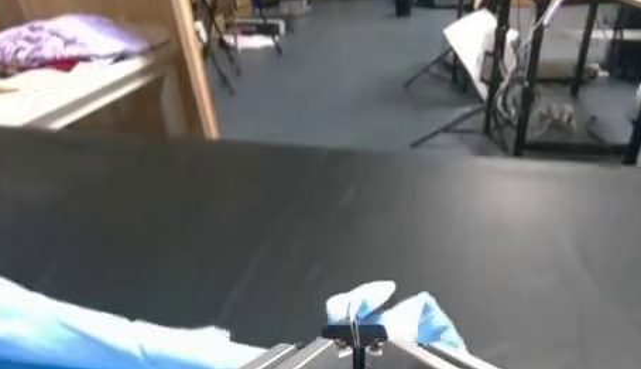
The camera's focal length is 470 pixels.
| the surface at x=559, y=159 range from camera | 214.5 cm |
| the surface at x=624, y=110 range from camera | 262.8 cm |
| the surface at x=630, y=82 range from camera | 302.3 cm |
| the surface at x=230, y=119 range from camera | 299.0 cm |
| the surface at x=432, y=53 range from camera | 400.0 cm |
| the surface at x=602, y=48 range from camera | 344.2 cm |
